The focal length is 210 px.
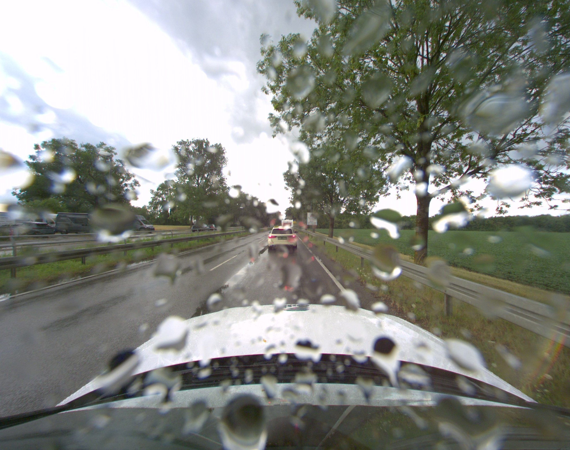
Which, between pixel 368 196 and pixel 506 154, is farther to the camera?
pixel 368 196

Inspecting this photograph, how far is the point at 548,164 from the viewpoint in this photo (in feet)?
25.9

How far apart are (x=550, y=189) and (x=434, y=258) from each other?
10.6m

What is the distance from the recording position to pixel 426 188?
354 inches

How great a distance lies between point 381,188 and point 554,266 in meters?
10.9

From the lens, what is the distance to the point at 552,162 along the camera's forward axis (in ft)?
25.7

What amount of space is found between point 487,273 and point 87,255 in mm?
19092

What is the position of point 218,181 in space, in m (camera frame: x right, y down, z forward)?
(-19.42, -11.56, 59.15)

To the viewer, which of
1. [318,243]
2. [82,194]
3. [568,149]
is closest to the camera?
[568,149]

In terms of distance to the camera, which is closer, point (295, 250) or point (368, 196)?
point (295, 250)

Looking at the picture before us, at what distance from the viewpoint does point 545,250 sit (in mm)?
23610

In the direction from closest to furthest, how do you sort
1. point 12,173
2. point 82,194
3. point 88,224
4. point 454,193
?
point 454,193, point 12,173, point 82,194, point 88,224

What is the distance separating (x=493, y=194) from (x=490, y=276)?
4.23 m

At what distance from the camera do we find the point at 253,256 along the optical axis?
10658mm

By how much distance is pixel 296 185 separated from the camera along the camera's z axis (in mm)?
26888

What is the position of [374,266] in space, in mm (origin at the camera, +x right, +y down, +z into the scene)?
(3113, 1532, 7787)

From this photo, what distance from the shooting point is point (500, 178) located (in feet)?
31.6

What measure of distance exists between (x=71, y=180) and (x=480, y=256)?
122 feet

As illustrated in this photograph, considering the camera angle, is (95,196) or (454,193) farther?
(95,196)

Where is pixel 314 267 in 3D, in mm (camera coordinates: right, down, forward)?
(929, 1564, 7748)

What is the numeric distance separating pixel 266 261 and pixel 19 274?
735 centimetres

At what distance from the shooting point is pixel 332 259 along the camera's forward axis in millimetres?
9163

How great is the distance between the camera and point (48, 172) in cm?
1967
